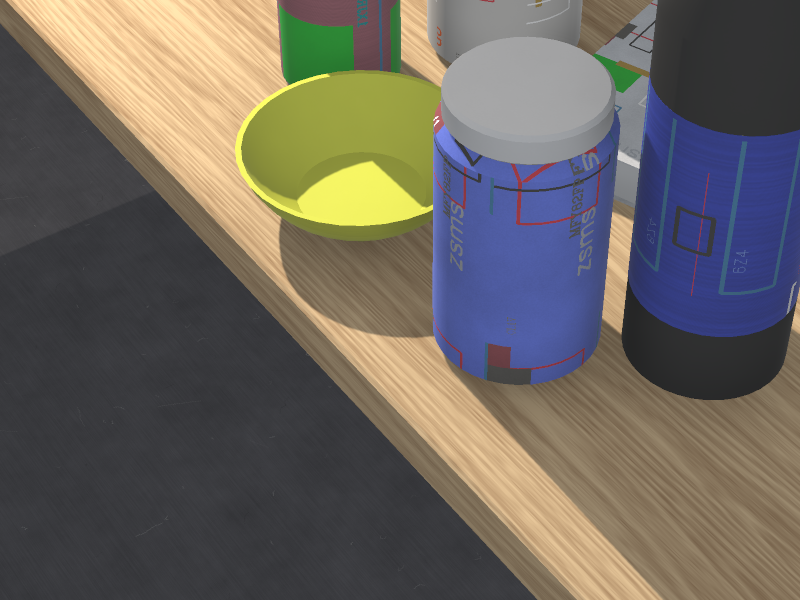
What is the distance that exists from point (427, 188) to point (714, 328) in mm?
193

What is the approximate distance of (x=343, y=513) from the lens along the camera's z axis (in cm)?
166.5

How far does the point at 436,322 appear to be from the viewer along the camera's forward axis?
80.3cm

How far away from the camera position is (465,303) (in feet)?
2.523

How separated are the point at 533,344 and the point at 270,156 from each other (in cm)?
19.6

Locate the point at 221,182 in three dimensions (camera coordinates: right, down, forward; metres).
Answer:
(-0.092, -0.060, 0.906)

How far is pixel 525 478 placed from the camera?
0.759 meters

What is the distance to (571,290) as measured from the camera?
0.759 m

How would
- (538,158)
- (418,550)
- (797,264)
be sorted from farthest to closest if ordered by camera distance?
(418,550) → (797,264) → (538,158)

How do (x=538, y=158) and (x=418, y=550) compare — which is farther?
(x=418, y=550)

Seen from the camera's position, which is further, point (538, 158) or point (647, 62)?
point (647, 62)

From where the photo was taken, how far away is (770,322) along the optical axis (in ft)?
2.512

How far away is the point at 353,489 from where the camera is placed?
1686 mm

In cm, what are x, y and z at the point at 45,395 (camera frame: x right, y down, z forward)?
(-35.8, 9.6, 178.0)

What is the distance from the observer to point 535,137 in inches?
27.56

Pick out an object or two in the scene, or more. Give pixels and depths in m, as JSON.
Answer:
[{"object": "bowl", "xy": [344, 153], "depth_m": 0.915}]

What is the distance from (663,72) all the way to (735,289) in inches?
4.13

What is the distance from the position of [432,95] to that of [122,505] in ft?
2.862
